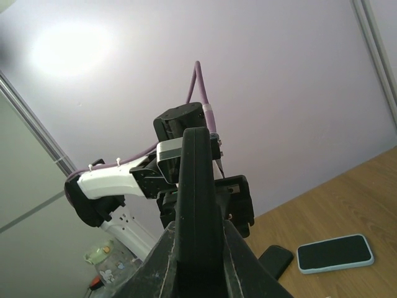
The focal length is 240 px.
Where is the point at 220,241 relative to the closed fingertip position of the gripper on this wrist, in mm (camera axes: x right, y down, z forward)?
(5, -6, -25)

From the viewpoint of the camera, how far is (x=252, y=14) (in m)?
0.688

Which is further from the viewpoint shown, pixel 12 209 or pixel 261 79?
pixel 12 209

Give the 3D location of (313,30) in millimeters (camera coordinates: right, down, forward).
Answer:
(333, -350, 702)

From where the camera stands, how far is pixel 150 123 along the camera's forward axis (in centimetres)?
77.6

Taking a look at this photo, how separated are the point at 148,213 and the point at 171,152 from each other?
0.715 metres

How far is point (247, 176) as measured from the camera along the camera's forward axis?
0.831 meters

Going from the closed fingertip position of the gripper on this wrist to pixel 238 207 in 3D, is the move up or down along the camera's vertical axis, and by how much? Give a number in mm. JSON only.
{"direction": "down", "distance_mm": 30}

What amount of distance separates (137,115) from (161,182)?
46.6 cm

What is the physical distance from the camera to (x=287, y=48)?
2.348 feet

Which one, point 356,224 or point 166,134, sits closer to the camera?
point 166,134

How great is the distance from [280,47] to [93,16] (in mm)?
548

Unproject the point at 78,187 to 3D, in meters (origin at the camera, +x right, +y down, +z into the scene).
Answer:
(-0.243, 0.076, 0.488)

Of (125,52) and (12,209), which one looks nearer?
(125,52)

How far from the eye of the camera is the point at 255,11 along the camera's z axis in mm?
685

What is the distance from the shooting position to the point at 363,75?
0.740 metres

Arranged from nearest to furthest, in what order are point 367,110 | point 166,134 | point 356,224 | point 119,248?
point 166,134, point 356,224, point 367,110, point 119,248

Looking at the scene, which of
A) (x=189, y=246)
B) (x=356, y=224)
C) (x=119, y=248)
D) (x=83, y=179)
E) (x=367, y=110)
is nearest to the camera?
(x=189, y=246)

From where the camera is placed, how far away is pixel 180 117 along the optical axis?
29.7 cm

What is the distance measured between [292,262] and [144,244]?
0.358 meters

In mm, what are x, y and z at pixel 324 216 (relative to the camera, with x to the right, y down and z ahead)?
(342, 181, 659)

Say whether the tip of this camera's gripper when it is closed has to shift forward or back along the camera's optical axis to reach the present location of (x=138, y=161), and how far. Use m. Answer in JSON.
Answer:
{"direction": "forward", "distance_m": 0.319}

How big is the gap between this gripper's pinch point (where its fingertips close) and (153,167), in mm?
274

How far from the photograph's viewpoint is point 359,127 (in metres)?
0.786

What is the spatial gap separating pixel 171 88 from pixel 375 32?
608 mm

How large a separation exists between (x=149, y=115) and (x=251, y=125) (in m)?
0.326

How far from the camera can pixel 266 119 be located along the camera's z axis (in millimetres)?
776
